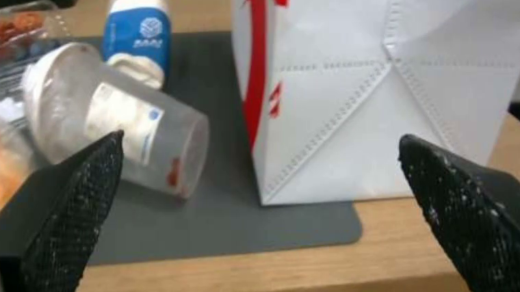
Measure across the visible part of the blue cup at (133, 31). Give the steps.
True span: about 9.0 cm
Edges: (104, 28), (171, 36)
Span in the image = sqrt((171 - 104)^2 + (36 - 28)^2) = 67 px
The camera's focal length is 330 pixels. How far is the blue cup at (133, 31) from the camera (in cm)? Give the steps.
Distance = focal length * true span / span in the image = 330 * 9.0 / 67 = 44.3 cm
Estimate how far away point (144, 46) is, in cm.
43.3
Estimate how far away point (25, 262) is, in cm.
7.0
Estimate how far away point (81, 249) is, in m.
0.094
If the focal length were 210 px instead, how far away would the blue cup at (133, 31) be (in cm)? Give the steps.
Distance = focal length * true span / span in the image = 210 * 9.0 / 67 = 28.2 cm
